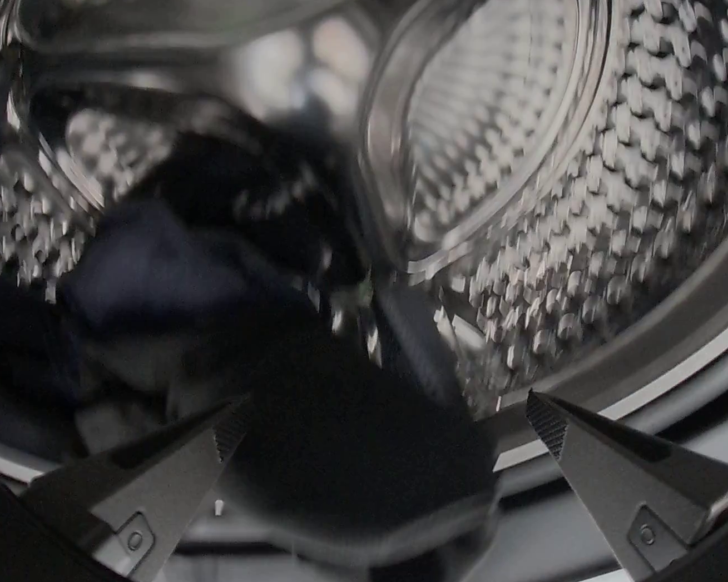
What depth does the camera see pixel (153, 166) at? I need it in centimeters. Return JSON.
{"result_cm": 18.2}

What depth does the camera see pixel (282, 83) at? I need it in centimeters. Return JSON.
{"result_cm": 14.7}

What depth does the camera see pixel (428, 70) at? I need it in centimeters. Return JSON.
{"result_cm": 15.2}

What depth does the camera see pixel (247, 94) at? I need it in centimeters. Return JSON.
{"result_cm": 15.1}

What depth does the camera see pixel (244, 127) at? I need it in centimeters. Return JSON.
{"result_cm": 17.2}

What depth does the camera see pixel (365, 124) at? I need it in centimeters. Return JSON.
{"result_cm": 17.6}

